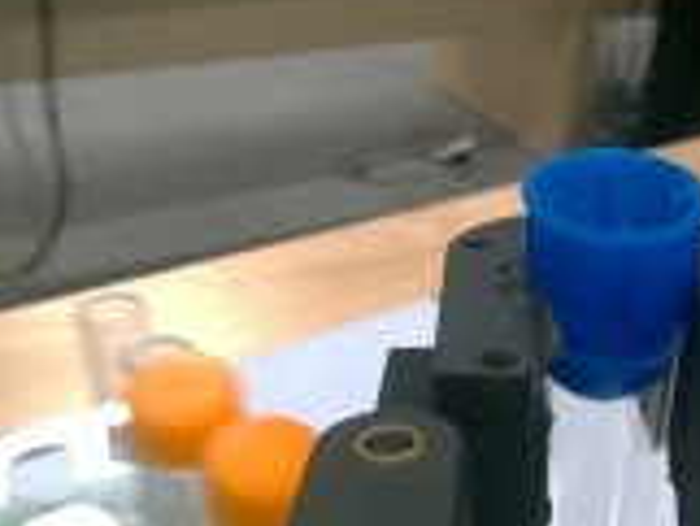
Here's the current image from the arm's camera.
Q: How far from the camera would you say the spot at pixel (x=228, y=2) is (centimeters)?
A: 157.8 cm
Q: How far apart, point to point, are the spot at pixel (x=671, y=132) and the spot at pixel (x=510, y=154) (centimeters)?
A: 59.3 cm
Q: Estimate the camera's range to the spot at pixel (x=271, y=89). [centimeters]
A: 237.0 cm
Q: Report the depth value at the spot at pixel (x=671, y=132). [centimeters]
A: 153.1 cm
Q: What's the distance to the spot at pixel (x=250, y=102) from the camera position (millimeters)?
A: 2296 mm
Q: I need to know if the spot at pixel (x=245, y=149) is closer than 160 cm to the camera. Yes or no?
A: No
